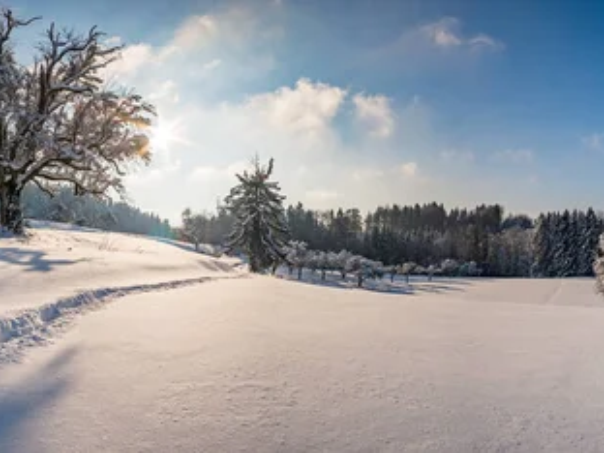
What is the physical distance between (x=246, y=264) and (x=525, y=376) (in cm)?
3022

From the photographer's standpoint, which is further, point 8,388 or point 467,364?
point 467,364

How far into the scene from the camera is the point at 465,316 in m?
11.0

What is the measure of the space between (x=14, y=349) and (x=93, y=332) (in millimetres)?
1373

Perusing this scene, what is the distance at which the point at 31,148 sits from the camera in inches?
772

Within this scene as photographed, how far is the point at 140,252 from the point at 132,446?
18.7m

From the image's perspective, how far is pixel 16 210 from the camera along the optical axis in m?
19.7

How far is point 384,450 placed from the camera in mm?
4199

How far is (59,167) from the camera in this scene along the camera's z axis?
68.8ft

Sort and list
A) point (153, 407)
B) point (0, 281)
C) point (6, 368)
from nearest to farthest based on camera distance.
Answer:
1. point (153, 407)
2. point (6, 368)
3. point (0, 281)

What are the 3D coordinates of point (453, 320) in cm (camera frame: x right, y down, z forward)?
(323, 201, 1040)

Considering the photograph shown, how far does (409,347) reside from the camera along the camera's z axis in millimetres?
7722

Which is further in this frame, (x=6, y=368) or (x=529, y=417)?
(x=6, y=368)

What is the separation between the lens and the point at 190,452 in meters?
4.07

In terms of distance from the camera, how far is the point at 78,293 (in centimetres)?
1079

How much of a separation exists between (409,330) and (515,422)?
423cm

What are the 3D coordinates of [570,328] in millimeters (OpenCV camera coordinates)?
(5391, 2054, 9861)

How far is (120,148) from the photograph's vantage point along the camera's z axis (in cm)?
2105

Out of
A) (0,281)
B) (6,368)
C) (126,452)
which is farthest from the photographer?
(0,281)

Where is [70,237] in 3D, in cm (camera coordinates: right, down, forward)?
(-1098, 51, 2251)

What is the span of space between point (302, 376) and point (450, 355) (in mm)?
2567

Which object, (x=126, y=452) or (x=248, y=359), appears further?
(x=248, y=359)

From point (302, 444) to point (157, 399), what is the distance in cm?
182
